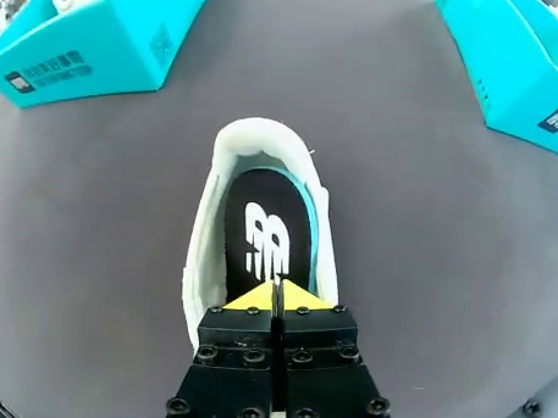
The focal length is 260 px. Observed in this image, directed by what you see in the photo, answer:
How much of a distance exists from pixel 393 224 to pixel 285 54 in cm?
22.5

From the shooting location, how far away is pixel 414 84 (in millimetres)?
253

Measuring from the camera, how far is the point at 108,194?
9.07 inches

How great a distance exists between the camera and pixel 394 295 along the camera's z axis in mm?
206

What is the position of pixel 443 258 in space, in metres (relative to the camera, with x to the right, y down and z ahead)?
(0.160, 0.052, 0.211)

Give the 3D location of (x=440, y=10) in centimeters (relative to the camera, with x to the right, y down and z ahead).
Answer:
(29.3, -34.8, 28.6)

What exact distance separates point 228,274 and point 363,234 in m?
0.13

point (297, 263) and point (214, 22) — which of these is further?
point (214, 22)

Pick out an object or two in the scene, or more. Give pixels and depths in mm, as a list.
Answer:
- insole (263, 237): 133 mm

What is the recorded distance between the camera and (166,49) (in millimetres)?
238

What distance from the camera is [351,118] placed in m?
0.24

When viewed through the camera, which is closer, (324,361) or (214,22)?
(324,361)

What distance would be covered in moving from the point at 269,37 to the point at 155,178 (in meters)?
0.22

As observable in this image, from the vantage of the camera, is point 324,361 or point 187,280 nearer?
point 324,361

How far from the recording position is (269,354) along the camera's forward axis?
69 mm

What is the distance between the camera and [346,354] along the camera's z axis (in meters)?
0.07

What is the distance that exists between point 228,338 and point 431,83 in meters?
0.34

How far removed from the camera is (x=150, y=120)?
0.25 meters
